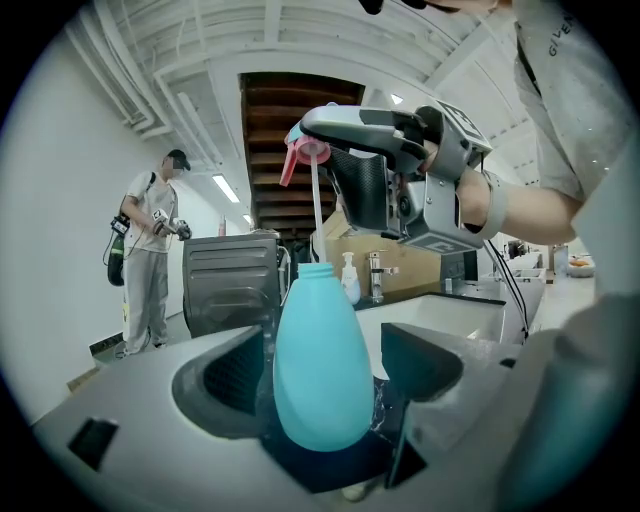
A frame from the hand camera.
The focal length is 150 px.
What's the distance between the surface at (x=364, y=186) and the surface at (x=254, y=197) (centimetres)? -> 221.7 centimetres
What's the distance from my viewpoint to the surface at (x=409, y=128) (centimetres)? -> 9.4 centimetres
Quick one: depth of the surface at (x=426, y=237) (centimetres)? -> 10.7 centimetres
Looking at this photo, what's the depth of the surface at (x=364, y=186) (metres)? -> 0.145 metres
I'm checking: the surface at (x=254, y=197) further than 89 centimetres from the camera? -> Yes
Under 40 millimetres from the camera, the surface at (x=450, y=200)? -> No
